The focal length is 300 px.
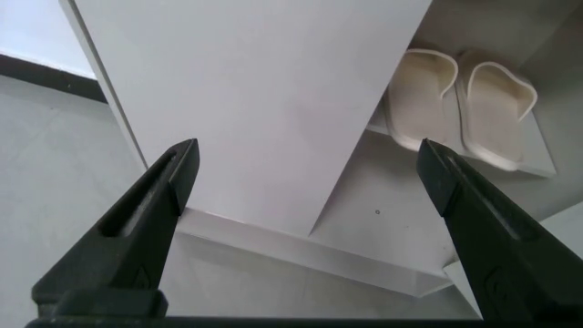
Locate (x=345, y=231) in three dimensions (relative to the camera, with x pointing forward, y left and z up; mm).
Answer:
(503, -92, -114)

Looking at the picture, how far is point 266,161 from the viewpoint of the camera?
13.21 inches

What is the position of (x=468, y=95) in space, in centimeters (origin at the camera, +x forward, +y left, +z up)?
(38.9, -23.2, 9.0)

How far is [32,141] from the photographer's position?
2.249ft

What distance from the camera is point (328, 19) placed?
0.650ft

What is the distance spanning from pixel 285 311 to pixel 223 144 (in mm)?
381

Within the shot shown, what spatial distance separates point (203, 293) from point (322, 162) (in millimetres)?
396

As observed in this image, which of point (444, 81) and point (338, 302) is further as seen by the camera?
point (338, 302)

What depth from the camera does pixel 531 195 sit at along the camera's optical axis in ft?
1.191

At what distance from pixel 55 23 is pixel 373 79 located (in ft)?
2.275

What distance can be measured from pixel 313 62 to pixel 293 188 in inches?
7.04

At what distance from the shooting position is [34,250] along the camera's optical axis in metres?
0.560

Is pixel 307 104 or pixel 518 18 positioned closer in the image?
pixel 307 104

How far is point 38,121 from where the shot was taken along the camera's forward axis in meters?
0.717

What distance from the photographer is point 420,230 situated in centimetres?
51.6

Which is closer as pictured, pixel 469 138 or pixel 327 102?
pixel 327 102

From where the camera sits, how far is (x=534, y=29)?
403mm

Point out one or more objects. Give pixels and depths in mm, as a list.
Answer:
- cream slippers (489, 116): 373 mm
